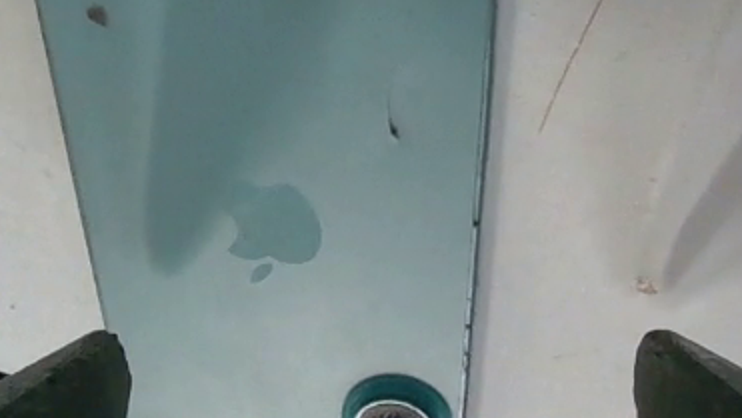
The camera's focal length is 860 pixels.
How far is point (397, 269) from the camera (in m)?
0.156
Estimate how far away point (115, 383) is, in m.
0.145
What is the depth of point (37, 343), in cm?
18.4
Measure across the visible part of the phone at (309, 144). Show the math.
Physical size ~ 7.4 cm
Edges: (67, 144), (485, 144)
Size in the image = 485 - 67 = 418 px
